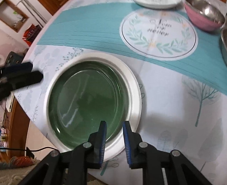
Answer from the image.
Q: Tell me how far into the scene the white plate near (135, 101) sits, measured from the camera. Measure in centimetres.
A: 17.0
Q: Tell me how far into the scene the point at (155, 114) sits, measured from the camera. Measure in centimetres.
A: 17.2
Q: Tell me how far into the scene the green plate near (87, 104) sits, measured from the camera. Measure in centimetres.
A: 20.6
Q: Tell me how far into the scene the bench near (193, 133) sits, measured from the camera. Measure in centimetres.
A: 14.2
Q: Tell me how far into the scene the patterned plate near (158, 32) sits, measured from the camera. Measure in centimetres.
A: 21.3
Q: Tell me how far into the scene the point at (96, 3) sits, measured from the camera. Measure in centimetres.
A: 33.0
